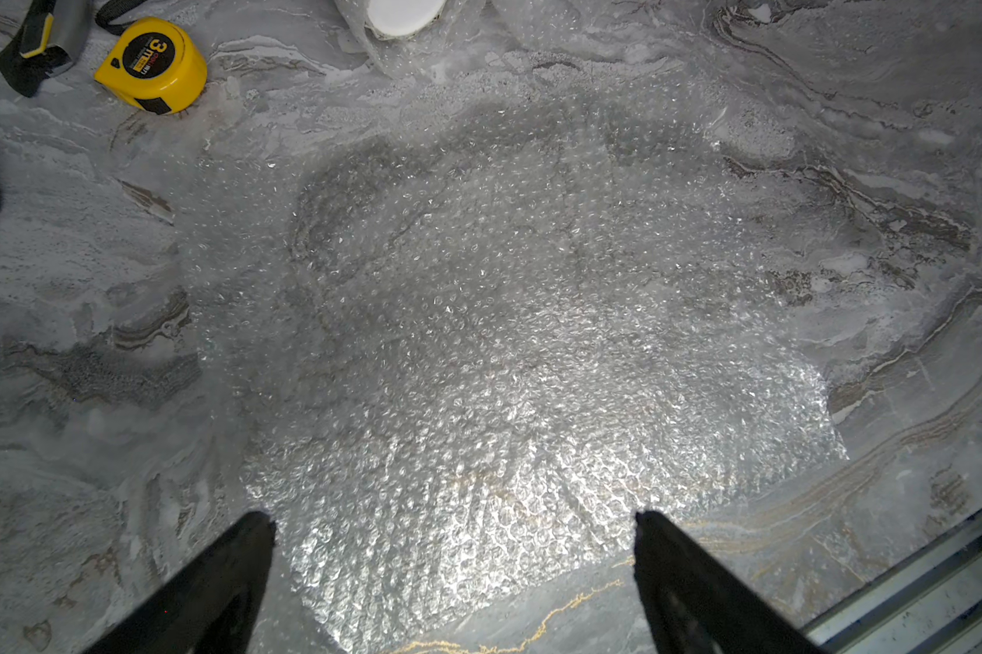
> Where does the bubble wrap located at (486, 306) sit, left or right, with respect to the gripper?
right
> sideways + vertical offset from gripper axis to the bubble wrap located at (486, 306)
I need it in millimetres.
20 to the right, 28 down
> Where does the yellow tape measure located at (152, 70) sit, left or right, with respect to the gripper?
left
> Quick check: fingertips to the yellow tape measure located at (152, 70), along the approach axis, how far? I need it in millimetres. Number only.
245
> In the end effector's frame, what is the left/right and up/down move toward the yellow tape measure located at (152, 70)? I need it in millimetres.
207 to the left, 110 up
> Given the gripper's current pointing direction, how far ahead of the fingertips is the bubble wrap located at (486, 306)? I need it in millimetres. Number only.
189
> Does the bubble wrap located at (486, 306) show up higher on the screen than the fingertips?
yes
